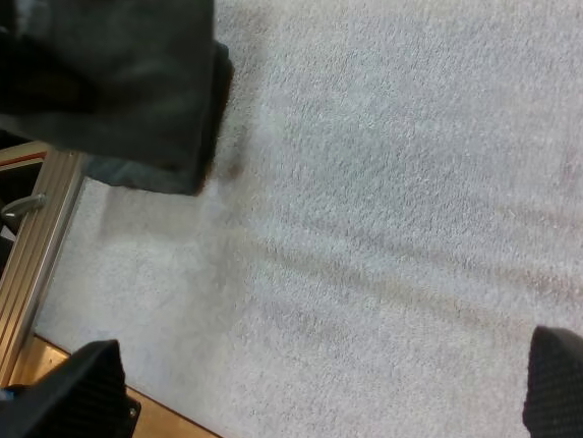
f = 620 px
Input: Checking: how far is the surface at (265,276) from my camera right now? Roughly is fine.
Output: 492 mm.
Input: Estimate how far the metal rail at (23,274) lies from the surface at (428,163) in the physical scene. Roughly is fine.
Output: 483 mm.
Input: The folded towel at (125,69) or the metal rail at (23,274): which one is nearer the camera?
Output: The folded towel.
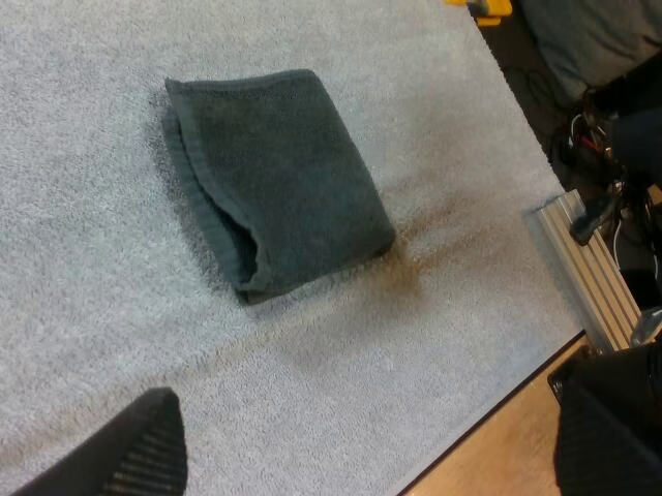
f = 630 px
Input: Checking: how far is the aluminium rail at (585,269) from my camera right now? Roughly is fine.
Output: 624 mm.
Input: Estimate how far the aluminium rail at (585,269) lies from the surface at (35,126) in the physical scene. Roughly is fine.
Output: 496 mm.
Input: The surface at (212,450) or the surface at (404,40): which one is nearer the camera?
Output: The surface at (212,450).
